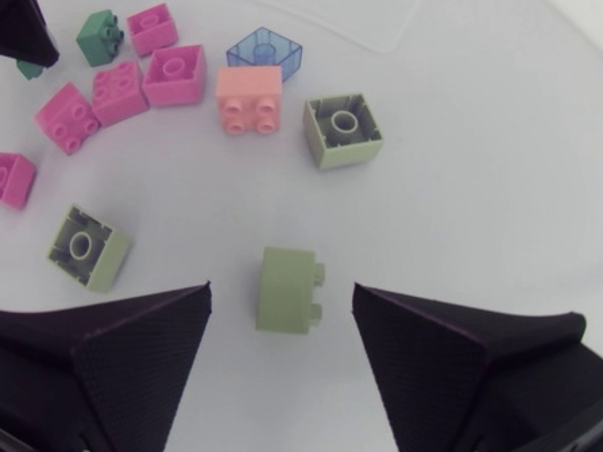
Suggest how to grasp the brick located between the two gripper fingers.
Close the fingers gently on its sides.
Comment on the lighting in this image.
Bright and even, with slightly washed-out colours.
the lime brick at column 293, row 275, width
In cm, please. Round it. Digits only.
2
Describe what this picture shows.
Toy building bricks in pink, green, salmon and translucent blue lie scattered on a pale surface, with dark gripper fingers reaching in from the edges.
